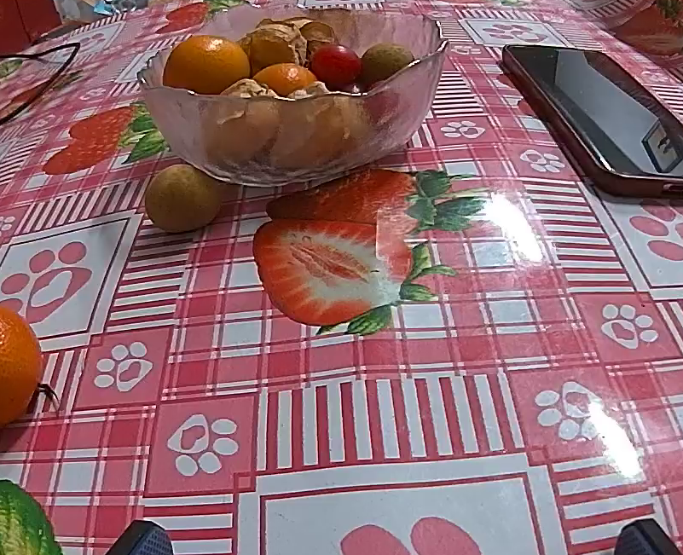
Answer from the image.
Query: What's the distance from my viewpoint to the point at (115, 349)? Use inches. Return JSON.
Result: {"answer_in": 6.0}
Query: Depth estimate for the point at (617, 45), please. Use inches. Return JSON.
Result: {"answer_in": 13.3}
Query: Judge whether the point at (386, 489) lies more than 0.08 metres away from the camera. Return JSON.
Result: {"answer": true}
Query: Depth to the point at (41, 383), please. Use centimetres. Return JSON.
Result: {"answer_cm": 14.6}
